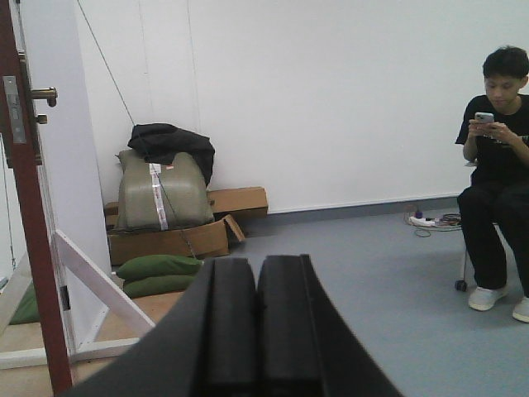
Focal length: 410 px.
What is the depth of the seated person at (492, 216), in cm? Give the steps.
Physical size ≈ 116.5 cm
Edges: (492, 53), (492, 308)
Size in pixels = 308 − 53 = 255 px
Depth = focal length × physical size ÷ size in pixels = 410 × 116.5 ÷ 255 = 187.3 cm
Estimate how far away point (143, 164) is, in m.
2.850
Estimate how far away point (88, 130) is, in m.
2.165
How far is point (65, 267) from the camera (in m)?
1.683
